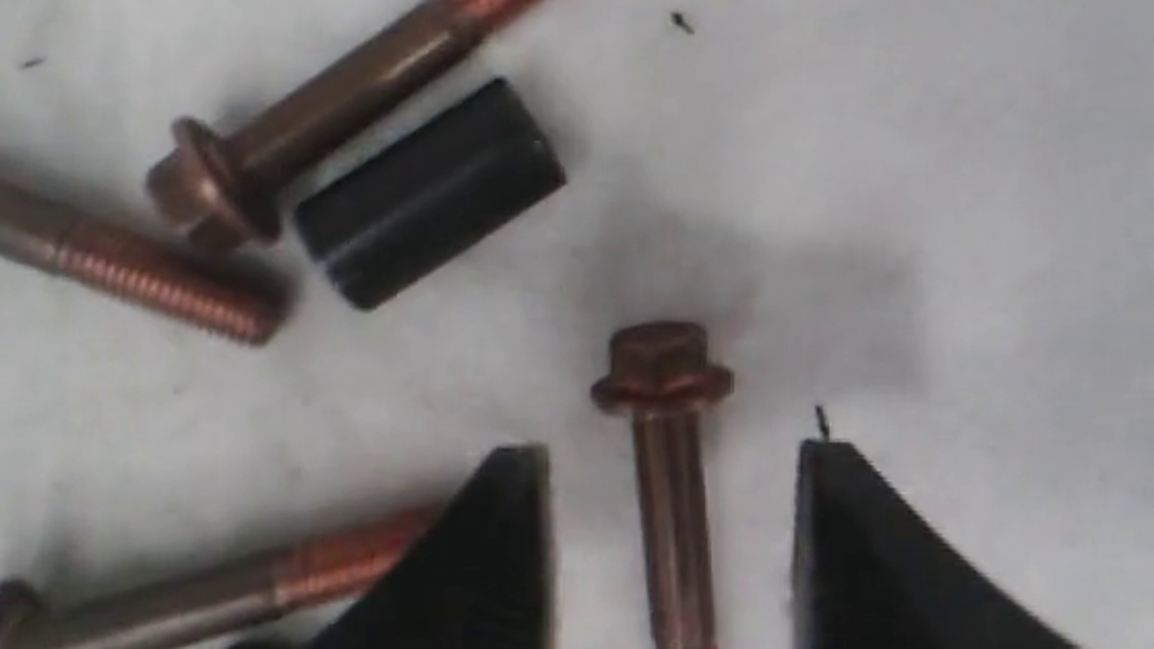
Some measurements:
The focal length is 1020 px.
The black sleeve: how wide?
Looks like 1.6 centimetres.

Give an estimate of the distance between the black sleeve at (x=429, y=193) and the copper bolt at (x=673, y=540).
Around 5.9 centimetres.

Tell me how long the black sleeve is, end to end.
It's 3.3 centimetres long.

